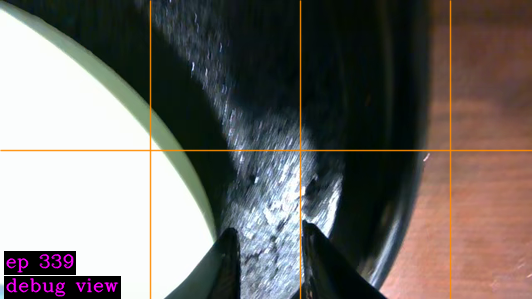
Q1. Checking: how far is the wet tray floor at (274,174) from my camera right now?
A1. about 0.120 meters

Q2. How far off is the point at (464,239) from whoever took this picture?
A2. about 0.104 meters

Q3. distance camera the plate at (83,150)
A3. about 0.127 meters

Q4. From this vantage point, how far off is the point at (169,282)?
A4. about 0.153 meters

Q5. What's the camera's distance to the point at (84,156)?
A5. about 0.128 meters

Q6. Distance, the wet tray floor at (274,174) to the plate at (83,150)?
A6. about 0.091 meters

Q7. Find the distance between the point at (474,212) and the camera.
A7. about 0.098 meters

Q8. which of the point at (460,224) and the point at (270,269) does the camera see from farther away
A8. the point at (270,269)

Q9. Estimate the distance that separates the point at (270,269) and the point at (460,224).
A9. about 0.080 meters

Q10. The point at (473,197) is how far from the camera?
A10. about 0.095 meters

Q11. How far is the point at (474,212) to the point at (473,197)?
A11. about 0.007 meters

